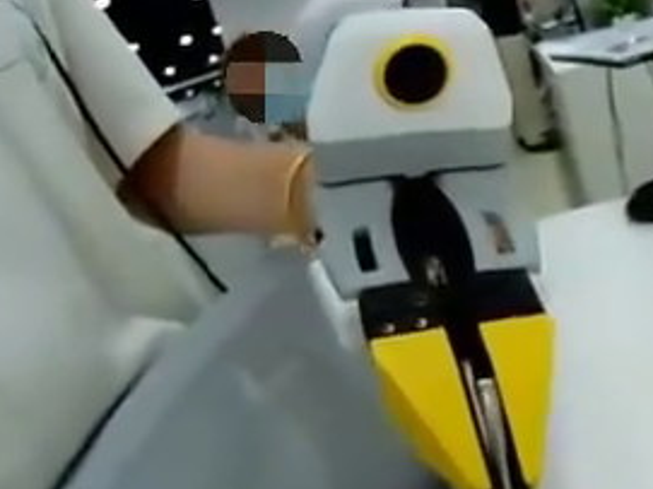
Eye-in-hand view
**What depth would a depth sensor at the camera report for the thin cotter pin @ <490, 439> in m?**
about 0.113 m

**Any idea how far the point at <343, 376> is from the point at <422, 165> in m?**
about 0.168 m

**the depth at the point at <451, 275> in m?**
about 0.169 m

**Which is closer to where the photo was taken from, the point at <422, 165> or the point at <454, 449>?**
the point at <454, 449>

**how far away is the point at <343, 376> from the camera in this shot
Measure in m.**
about 0.313 m

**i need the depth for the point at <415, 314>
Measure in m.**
about 0.147 m

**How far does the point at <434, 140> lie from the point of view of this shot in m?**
about 0.184 m

